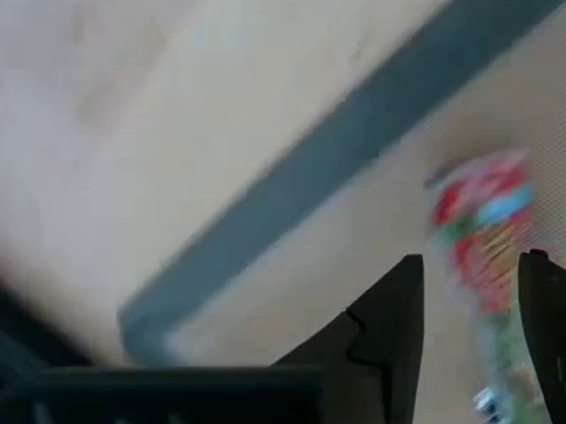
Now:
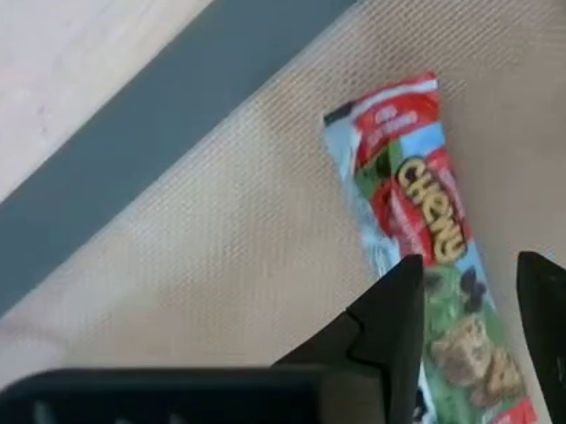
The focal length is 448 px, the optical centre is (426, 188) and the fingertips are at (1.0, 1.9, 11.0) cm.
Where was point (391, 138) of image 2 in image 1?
[476, 201]
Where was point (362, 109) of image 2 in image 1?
[455, 178]
